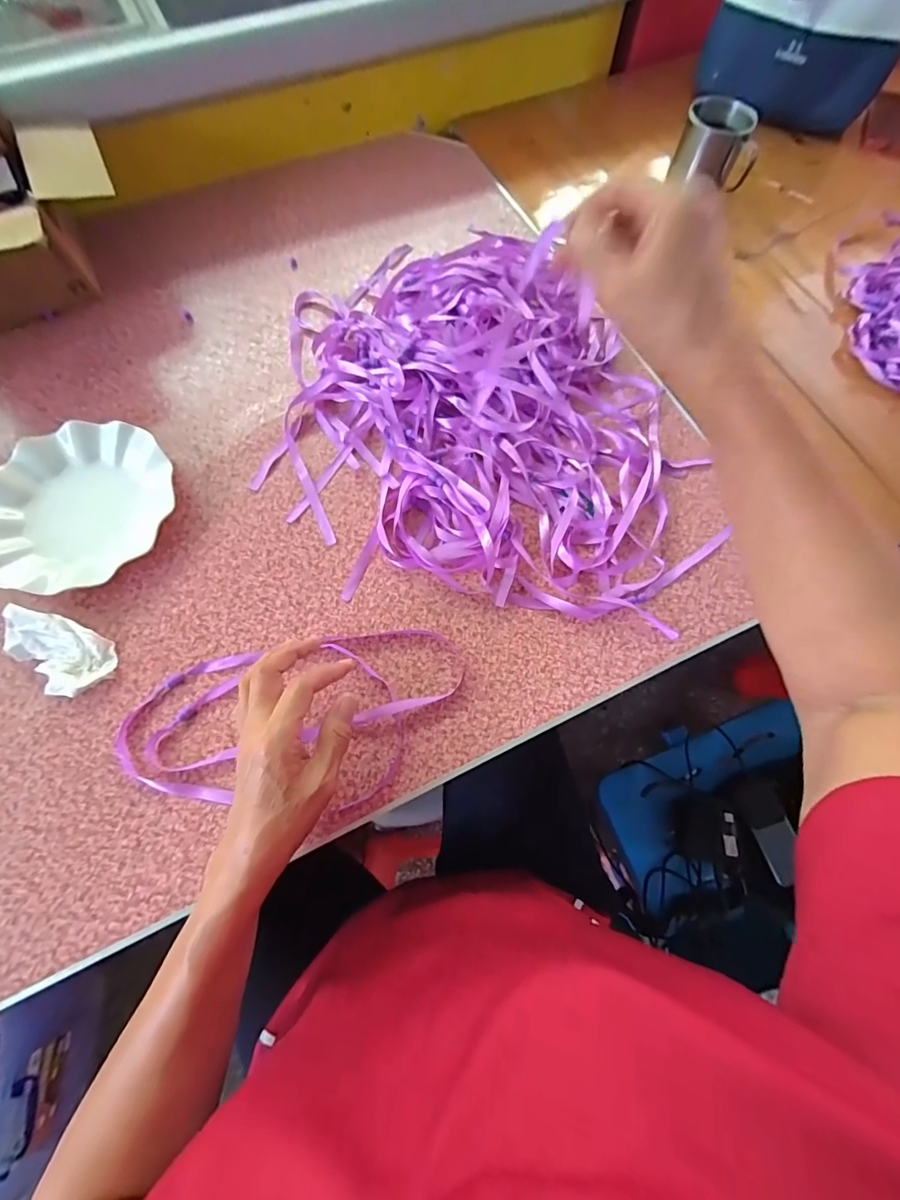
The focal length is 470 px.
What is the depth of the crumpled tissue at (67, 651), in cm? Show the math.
Endpoints: (2, 612), (116, 668)
Real size ≈ 11.3 cm
Size in pixels = √((116 - 2)² + (668 - 612)²) = 127 px
Depth = focal length × real size / size in pixels = 470 × 11.3 / 127 = 41.8 cm
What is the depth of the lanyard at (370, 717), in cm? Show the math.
Endpoints: (114, 755), (458, 689)
Real size ≈ 30.3 cm
Size in pixels = √((458 - 114)² + (755 - 689)²) = 350 px
Depth = focal length × real size / size in pixels = 470 × 30.3 / 350 = 40.7 cm
